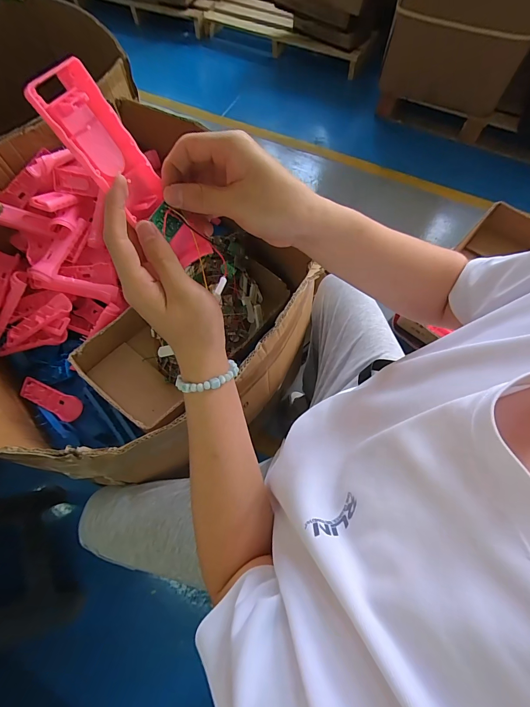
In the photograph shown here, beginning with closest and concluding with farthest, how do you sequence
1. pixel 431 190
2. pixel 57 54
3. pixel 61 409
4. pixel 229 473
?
pixel 229 473 → pixel 61 409 → pixel 57 54 → pixel 431 190

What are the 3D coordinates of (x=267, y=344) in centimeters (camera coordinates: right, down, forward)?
(0.3, -1.2, 46.4)

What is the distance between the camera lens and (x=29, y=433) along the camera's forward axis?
629 mm

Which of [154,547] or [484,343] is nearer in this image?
[484,343]

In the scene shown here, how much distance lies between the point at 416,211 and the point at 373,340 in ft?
4.168

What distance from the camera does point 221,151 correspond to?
24.3 cm

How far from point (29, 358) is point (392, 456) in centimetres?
79.5

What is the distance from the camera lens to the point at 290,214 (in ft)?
0.829

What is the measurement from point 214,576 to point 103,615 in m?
0.941

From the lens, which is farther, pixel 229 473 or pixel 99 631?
pixel 99 631

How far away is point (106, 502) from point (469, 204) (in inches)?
72.85

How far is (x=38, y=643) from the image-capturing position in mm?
835

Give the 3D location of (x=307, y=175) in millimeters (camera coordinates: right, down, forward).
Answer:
(220, -916, 1707)

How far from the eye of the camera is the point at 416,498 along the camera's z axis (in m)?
0.168

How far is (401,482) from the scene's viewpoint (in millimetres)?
184

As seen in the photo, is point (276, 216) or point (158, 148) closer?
point (276, 216)

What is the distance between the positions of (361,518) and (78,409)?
0.653 m

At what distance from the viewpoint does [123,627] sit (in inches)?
37.22

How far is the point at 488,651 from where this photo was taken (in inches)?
4.13

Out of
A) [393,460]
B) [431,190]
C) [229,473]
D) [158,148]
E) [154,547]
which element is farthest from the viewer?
[431,190]

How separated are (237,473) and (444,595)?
0.657 feet

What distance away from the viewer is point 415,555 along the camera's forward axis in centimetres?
14.7

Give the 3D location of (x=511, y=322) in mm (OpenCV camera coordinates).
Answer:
(174, -22, 233)
